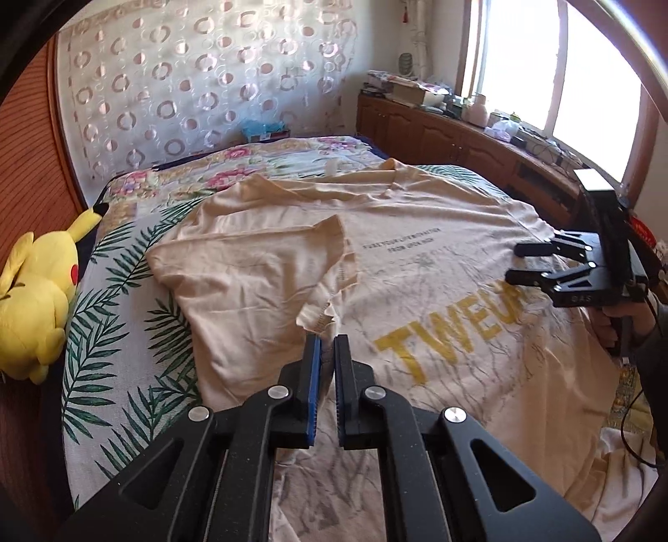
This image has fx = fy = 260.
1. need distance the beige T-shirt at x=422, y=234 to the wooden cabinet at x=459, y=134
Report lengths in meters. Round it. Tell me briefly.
Around 1.39 m.
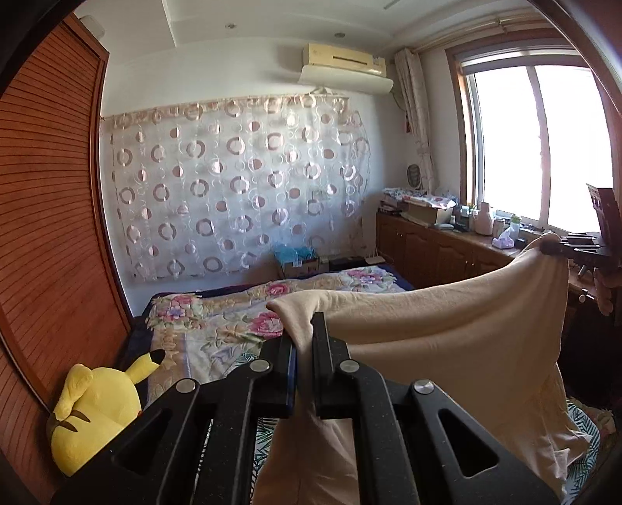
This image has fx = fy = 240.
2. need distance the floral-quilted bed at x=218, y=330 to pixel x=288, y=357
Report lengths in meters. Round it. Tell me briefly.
Around 0.99 m.
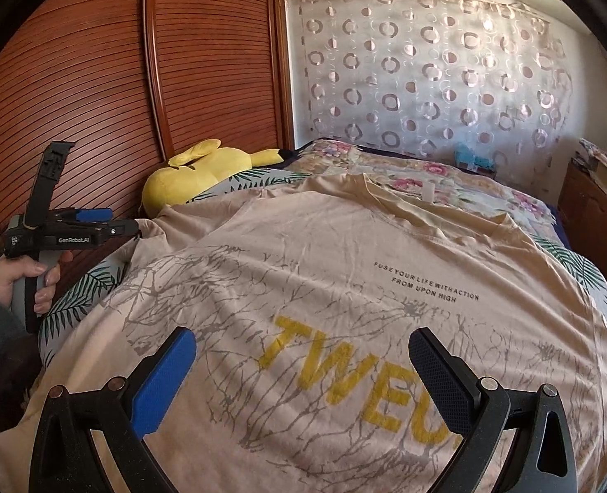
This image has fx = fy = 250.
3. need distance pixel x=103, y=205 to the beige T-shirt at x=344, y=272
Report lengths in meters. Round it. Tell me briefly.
Around 0.79 m.
